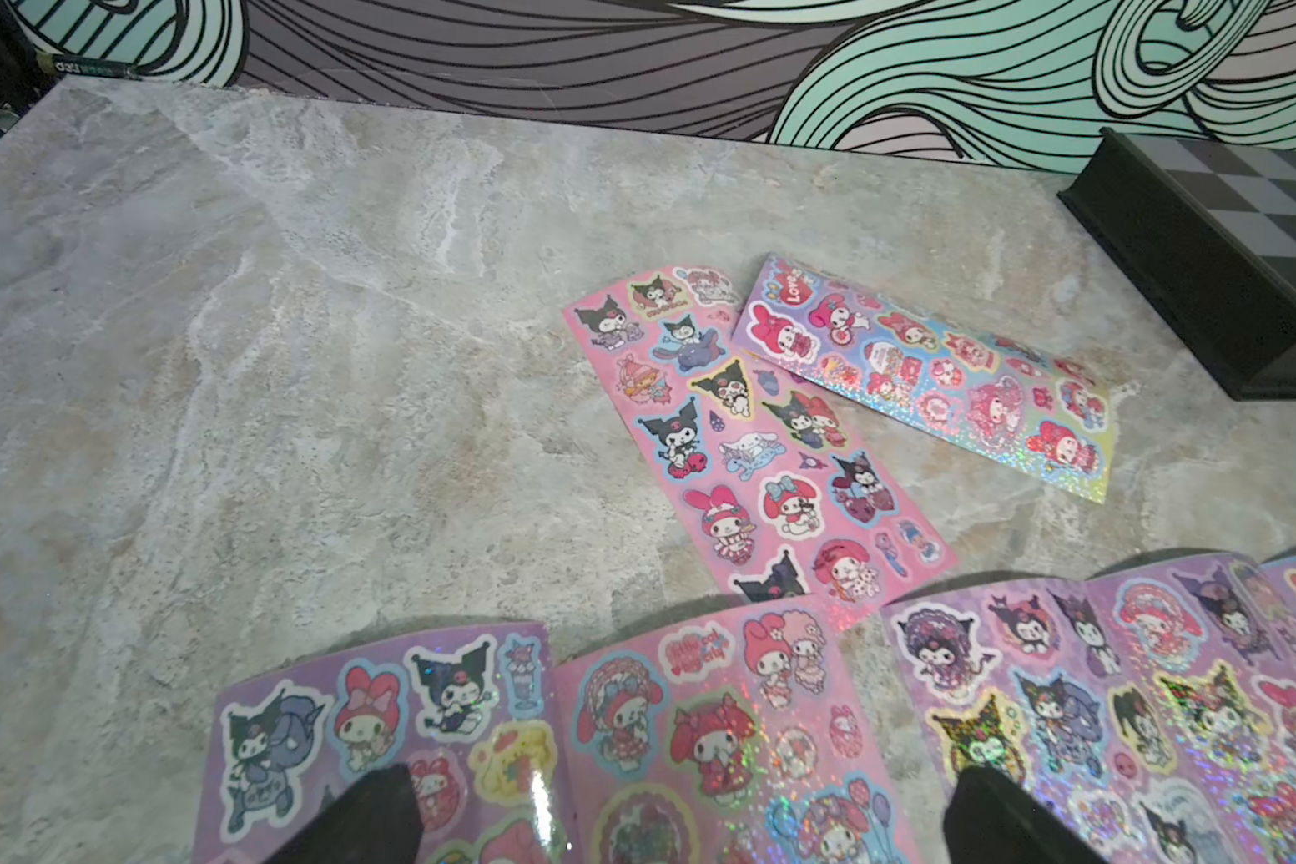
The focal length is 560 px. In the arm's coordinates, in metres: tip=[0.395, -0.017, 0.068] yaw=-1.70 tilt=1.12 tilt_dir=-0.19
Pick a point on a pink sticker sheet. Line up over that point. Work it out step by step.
Pink sticker sheet: pixel (744, 838)
Where the gripper would land: (653, 835)
Gap right in the picture ≈ 0.024 m
Gap up in the picture ≈ 0.000 m
Picture right, in the arm's axes = (cos(yaw), sin(yaw)) = (cos(-1.70), sin(-1.70)) = (-0.129, -0.992)
Picture up, in the arm's axes = (-sin(yaw), cos(yaw)) = (0.992, -0.129)
Move = gap right × picture right + gap up × picture up = 0.024 × (-0.129, -0.992) + 0.000 × (0.992, -0.129) = (-0.003, -0.024) m
Target = tip + move = (0.395, -0.017) + (-0.003, -0.024) = (0.392, -0.041) m
Distance to move = √((-0.003)² + (-0.024)²) = 0.024 m
Already lined up (within 0.02 m)? 0.024 ≥ 0.02, so no
